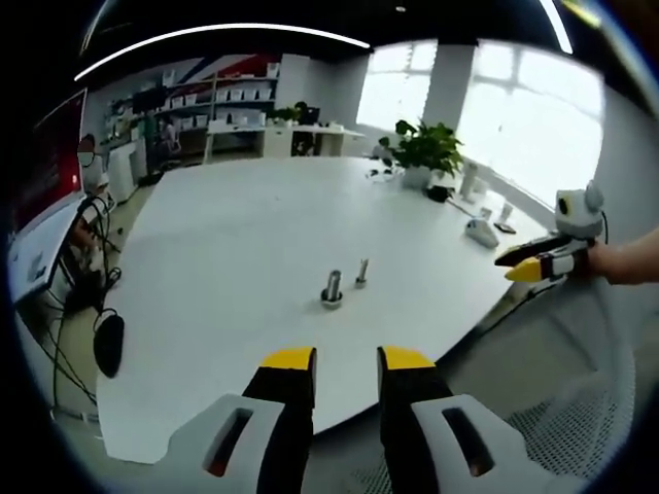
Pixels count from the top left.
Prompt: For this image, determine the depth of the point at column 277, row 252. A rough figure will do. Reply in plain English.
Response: The z-distance from the camera to the point at column 277, row 252 is 0.45 m.

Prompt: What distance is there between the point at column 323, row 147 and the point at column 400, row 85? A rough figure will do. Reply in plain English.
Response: The real-world distance between the point at column 323, row 147 and the point at column 400, row 85 is approximately 1.89 m.

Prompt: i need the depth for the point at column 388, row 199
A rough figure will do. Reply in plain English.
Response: Measured from the camera, the point at column 388, row 199 is 0.82 m away.

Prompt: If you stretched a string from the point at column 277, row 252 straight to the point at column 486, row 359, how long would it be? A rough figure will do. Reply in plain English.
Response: The actual distance between the point at column 277, row 252 and the point at column 486, row 359 is close to 0.46 m.

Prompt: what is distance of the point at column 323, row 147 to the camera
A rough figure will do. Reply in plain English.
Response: The point at column 323, row 147 is at a depth of 3.47 m.

